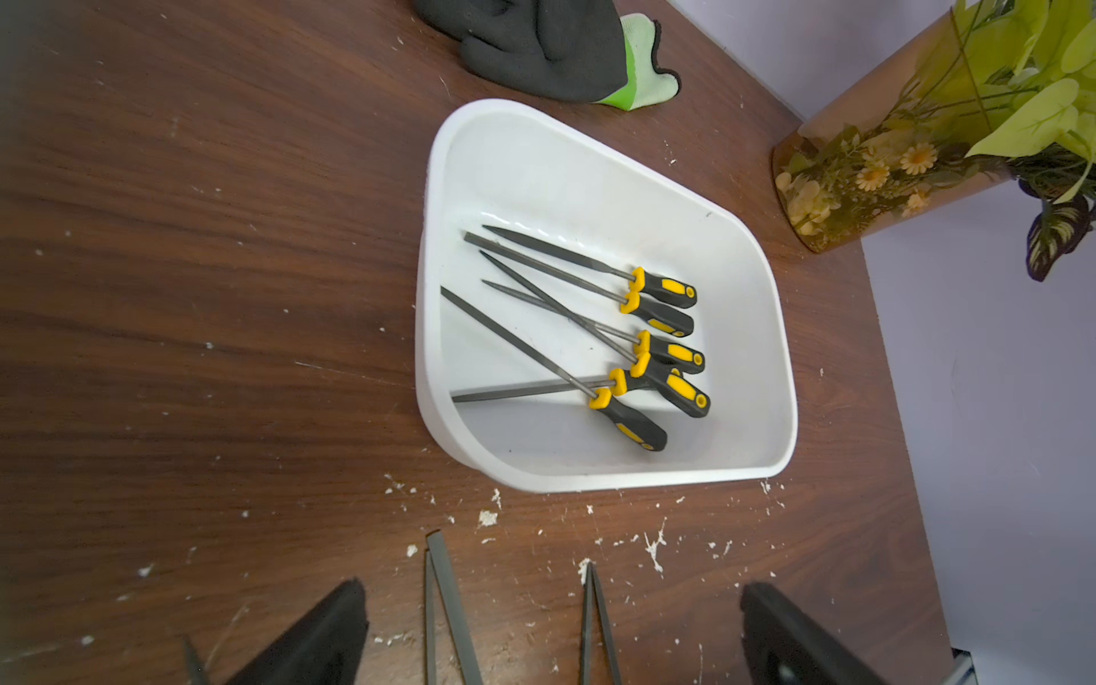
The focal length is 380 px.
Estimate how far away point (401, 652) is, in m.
0.166
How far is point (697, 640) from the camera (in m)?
0.259
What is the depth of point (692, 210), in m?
0.246
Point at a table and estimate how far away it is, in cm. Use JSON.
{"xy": [178, 298], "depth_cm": 15.0}
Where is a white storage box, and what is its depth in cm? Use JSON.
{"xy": [429, 283], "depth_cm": 13.5}
